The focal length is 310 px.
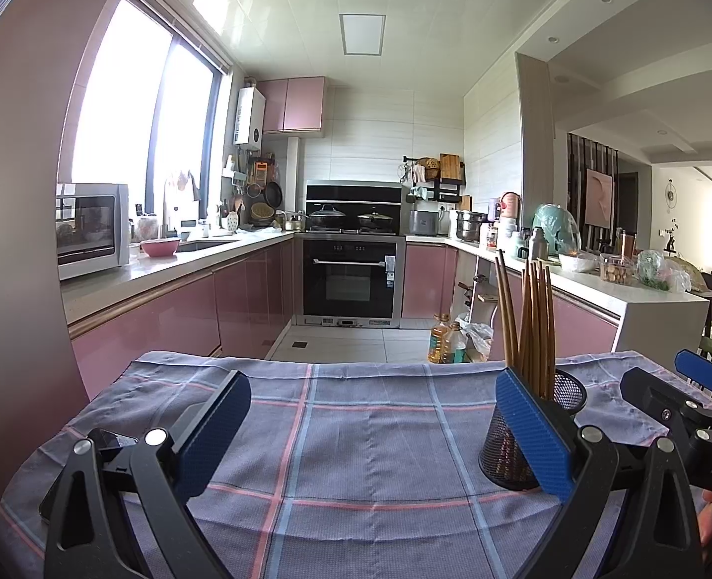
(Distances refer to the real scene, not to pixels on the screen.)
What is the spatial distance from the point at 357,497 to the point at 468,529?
0.322 ft

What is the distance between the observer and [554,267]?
1034 millimetres

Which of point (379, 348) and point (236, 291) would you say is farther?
point (379, 348)

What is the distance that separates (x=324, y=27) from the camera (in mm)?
1499

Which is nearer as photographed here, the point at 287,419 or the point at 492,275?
the point at 287,419

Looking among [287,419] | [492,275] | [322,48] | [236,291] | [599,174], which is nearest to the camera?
[287,419]

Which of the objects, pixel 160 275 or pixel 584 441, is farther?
pixel 160 275

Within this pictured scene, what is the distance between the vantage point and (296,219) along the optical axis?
8.949ft

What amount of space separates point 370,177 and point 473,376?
2.672 meters

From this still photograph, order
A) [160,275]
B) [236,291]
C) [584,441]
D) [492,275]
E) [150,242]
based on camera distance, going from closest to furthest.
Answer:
[584,441], [160,275], [150,242], [236,291], [492,275]

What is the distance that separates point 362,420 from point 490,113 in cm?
251.3

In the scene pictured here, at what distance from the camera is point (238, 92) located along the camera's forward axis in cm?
206.6

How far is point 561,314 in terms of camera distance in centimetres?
83.9

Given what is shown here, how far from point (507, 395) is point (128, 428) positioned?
0.363 meters

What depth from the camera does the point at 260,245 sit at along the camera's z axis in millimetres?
1614

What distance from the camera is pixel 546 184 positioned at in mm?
1608

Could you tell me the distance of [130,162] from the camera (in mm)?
1209

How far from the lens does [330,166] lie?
278.3 centimetres

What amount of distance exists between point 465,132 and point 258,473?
3169mm

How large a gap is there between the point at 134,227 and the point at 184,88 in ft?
3.734

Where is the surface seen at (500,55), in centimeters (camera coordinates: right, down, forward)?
(104.9, -175.1, 159.1)

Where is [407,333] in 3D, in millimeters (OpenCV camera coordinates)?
(420, 364, 2477)

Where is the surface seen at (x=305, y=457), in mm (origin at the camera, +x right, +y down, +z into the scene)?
(-51, 163, 264)
